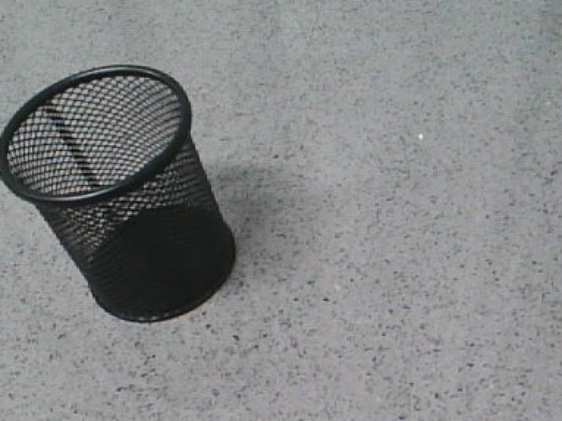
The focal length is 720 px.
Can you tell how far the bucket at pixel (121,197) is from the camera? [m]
0.303 m
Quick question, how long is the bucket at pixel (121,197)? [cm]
12.6 cm
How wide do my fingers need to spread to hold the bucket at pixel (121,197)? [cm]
7.8 cm
